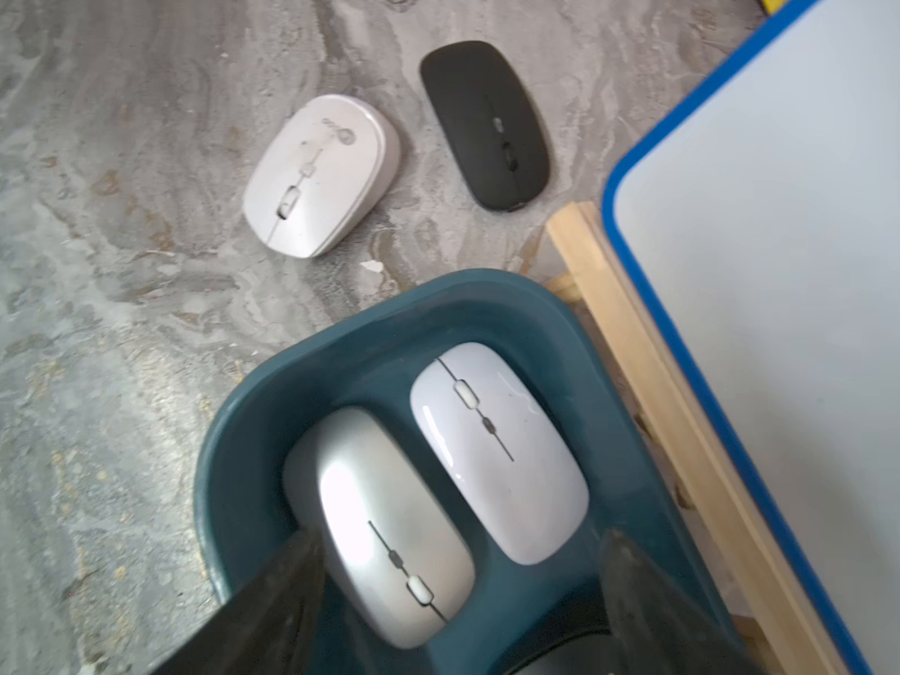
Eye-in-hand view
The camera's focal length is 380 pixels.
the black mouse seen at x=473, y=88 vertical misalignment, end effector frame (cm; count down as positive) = -11
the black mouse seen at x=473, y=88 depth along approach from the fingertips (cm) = 22
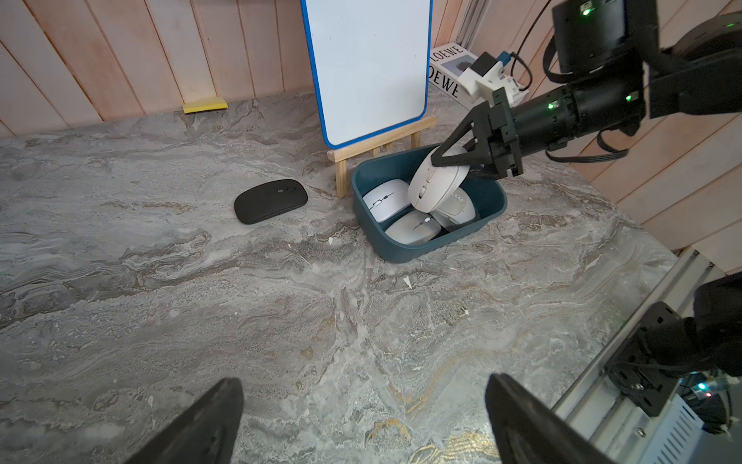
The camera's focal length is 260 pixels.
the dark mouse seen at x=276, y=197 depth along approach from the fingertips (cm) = 32
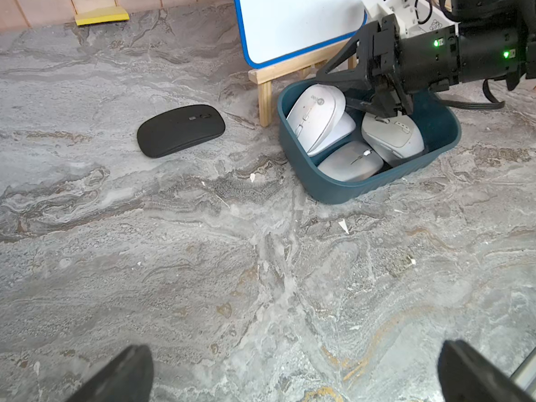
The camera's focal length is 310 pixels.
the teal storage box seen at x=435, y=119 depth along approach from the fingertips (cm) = 37
